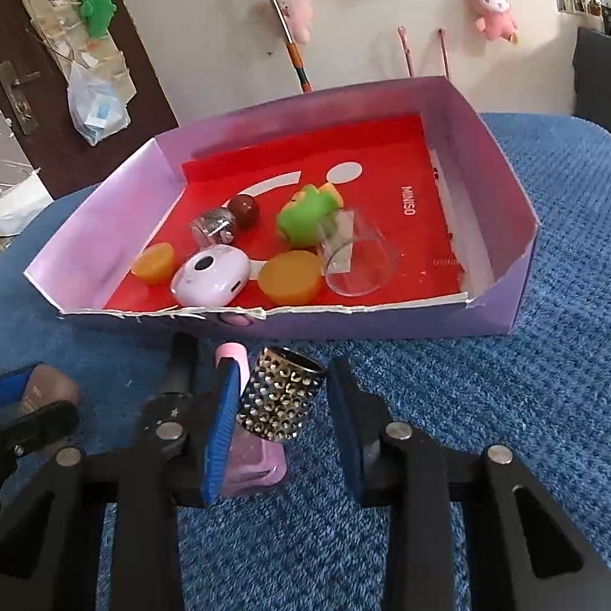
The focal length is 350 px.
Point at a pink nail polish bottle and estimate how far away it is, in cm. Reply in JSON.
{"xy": [257, 465], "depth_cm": 12.3}
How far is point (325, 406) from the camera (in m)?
0.15
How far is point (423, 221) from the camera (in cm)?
21.5
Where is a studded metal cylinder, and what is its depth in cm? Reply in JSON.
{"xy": [285, 379], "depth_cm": 11.2}
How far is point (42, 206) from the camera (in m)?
0.76
